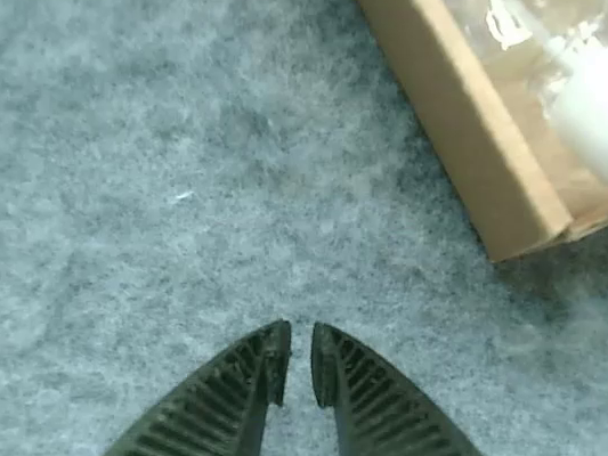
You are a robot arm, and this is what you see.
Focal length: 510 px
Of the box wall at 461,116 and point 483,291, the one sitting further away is point 483,291.
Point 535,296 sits 5.3 in from the camera.
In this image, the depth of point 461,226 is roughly 5.5 in.
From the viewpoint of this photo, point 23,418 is 5.5 in away.
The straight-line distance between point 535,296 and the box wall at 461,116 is 2.2 in.
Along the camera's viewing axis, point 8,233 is 5.8 in out.
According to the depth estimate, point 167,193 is 5.8 in from the camera.
